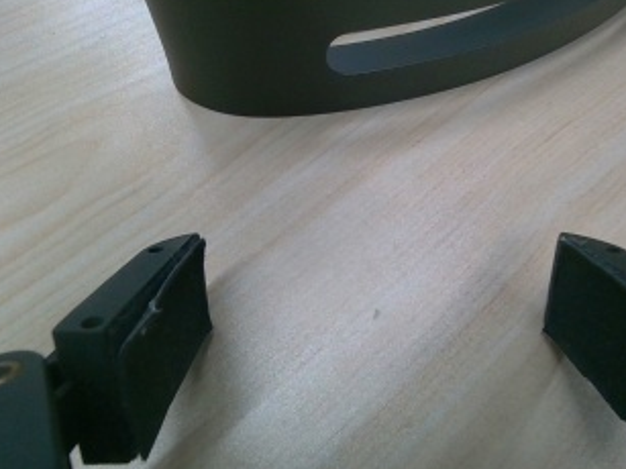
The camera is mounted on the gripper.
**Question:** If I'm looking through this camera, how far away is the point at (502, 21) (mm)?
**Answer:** It's roughly 142 mm from the lens.

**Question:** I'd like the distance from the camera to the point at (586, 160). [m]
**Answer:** Roughly 0.123 m.

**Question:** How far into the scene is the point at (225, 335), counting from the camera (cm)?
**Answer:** Depth: 10.3 cm.

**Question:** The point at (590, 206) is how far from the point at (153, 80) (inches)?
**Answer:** Around 5.5 in.

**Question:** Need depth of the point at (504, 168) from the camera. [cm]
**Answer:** The camera is 12.3 cm from the point at (504, 168).

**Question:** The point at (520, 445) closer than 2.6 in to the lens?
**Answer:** No

